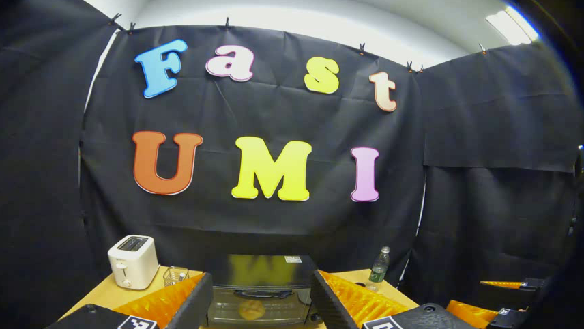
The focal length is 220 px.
distance from camera to the white toaster located at (132, 262):
449 mm.
closer: the black electric oven located at (260, 291) or the point at (228, 226):
The black electric oven located at (260, 291).
viewer distance to the point at (161, 108):
811 mm.
